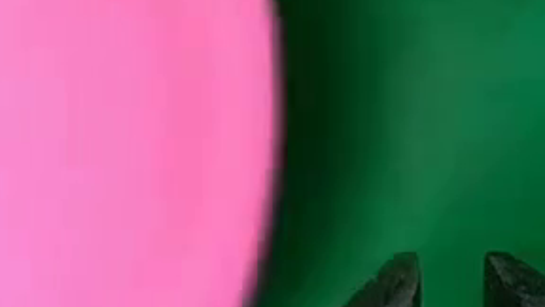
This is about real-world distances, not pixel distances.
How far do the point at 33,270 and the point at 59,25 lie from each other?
61mm

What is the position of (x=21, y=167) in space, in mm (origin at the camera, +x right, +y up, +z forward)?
(-61, -4, 168)

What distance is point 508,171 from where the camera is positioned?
114mm

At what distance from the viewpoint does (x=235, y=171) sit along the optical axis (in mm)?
136

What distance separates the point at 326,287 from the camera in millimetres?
131

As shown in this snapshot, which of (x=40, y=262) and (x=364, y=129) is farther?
(x=40, y=262)

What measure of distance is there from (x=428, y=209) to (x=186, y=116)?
0.059m

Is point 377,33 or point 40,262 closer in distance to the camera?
point 377,33

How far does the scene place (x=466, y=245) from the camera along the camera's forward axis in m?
0.117

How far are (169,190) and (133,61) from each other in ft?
0.102

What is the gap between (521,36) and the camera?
11.2 cm

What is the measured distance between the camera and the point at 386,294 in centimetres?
8.4

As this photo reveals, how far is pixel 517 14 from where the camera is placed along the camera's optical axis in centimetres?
11.2

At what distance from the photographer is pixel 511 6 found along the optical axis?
113 mm

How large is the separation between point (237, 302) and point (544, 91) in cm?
7.7

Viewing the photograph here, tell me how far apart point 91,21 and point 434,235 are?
0.095 metres

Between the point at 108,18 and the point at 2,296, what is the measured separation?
77 mm

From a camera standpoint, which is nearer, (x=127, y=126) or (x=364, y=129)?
(x=364, y=129)

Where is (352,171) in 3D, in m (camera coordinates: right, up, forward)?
(0.017, -0.004, 0.128)

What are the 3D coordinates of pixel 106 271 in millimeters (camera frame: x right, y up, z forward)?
(-39, -29, 156)

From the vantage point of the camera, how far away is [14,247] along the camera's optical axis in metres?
0.169
